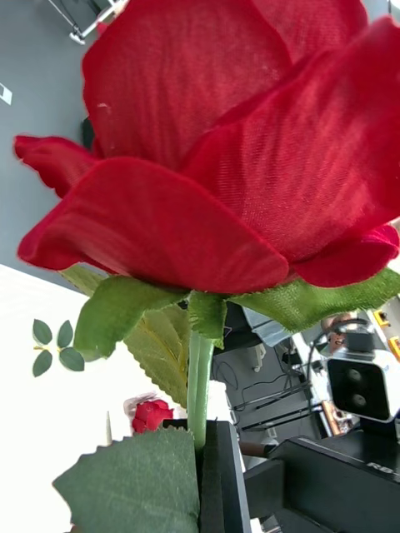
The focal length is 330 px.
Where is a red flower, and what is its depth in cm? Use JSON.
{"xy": [146, 415], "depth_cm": 56.7}
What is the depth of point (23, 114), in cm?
207.5
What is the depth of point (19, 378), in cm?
46.2
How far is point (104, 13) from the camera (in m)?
3.824
